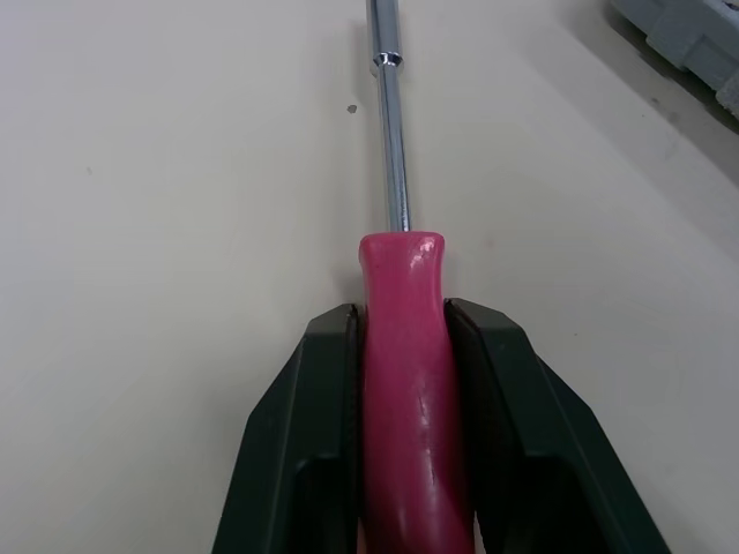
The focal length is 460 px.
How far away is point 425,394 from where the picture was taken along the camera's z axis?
0.077 metres

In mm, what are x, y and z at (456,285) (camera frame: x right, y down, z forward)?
(20, 2, 103)

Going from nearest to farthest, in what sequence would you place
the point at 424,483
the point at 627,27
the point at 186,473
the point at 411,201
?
the point at 424,483
the point at 186,473
the point at 411,201
the point at 627,27

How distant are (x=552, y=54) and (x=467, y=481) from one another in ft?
0.391

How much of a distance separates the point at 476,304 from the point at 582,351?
2.5 cm

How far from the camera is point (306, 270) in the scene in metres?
0.107

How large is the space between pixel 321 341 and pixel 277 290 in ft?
0.108

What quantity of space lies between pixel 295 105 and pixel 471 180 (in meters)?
0.054

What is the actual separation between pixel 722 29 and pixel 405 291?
0.113 metres

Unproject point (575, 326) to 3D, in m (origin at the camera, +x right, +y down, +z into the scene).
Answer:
(0.045, 0.011, 0.098)

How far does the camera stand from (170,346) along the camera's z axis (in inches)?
4.02

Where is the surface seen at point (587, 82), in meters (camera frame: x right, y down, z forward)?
(0.062, -0.055, 0.127)

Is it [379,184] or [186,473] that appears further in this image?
[379,184]

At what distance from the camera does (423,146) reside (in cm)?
11.8

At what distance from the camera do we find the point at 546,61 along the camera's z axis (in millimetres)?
129

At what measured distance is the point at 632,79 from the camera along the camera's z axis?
126mm

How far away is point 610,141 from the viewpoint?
120mm

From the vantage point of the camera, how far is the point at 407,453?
0.072 metres

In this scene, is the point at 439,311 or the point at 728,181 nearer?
the point at 439,311

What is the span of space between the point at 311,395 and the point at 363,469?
0.064ft

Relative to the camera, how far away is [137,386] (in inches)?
3.90

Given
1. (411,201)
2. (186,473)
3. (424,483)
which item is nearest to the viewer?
(424,483)

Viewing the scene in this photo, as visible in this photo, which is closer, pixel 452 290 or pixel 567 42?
pixel 452 290
